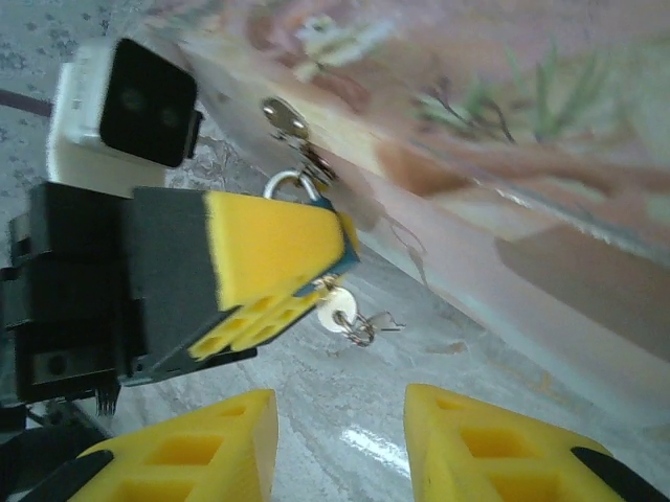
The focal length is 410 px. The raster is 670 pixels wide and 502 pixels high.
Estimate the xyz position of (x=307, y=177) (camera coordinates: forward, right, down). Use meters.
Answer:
(0.137, -0.010, -0.025)

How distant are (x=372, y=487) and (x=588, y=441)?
21.6 centimetres

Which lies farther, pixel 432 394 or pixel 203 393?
pixel 203 393

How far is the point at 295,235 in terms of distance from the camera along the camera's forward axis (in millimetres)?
119

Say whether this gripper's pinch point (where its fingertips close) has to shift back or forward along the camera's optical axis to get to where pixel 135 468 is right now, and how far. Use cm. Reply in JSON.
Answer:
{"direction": "back", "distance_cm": 3.3}

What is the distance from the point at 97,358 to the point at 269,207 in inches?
3.06

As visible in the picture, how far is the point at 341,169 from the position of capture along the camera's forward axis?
126 millimetres

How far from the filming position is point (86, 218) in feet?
0.44

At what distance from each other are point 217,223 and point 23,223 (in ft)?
0.22

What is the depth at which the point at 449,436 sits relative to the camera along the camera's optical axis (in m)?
0.07

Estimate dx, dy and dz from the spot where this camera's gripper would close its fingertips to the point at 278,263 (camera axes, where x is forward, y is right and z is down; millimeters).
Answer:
(23, -17, -32)

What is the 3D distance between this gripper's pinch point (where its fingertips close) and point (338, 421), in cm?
19.3

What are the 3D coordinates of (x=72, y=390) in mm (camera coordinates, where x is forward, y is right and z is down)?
(130, -85, 45)

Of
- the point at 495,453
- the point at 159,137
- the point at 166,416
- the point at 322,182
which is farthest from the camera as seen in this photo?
the point at 166,416

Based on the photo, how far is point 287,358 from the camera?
305 mm

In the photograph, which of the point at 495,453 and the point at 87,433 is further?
the point at 87,433

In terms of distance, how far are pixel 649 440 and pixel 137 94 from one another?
0.835 feet

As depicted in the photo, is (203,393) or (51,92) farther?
(51,92)

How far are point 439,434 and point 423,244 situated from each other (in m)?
0.07

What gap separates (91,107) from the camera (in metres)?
0.14

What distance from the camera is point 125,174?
0.17 meters

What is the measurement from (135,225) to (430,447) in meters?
0.11

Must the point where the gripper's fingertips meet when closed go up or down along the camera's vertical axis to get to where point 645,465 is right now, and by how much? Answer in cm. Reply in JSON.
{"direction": "down", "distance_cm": 5.7}

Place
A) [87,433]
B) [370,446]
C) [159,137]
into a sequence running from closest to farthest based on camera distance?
[159,137] < [370,446] < [87,433]

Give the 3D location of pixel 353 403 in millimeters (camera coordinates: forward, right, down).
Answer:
(265, 11, 99)

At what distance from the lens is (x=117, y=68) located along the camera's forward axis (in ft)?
0.48

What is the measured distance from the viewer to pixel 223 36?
0.494 feet
